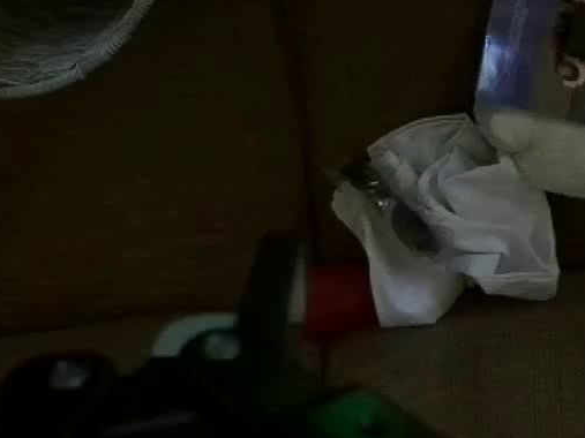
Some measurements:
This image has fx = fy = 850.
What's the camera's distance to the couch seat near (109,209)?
approximately 0.970 m
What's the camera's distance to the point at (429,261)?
approximately 0.844 m
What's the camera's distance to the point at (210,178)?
approximately 0.926 m
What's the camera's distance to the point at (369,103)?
approximately 0.855 m
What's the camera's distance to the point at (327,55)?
approximately 0.845 m
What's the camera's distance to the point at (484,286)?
approximately 0.815 m
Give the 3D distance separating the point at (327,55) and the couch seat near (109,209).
approximately 0.309 m
